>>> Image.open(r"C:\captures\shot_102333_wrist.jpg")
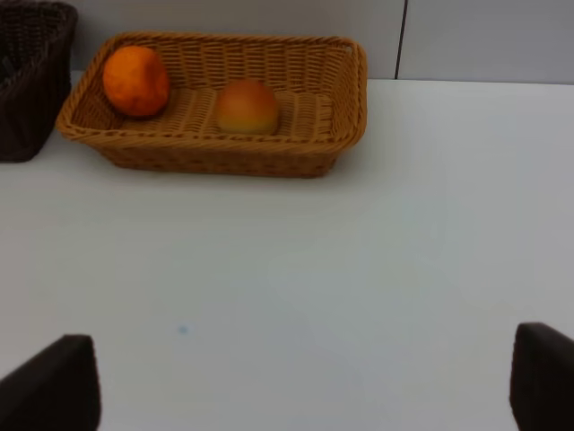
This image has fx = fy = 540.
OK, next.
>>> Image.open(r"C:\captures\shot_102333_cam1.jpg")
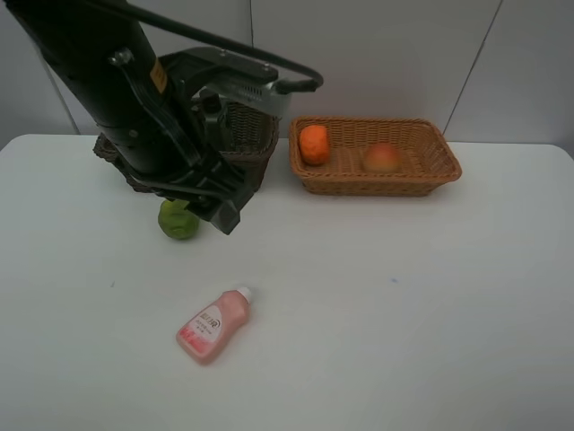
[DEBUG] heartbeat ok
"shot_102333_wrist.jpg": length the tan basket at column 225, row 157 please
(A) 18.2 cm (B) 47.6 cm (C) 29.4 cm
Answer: C
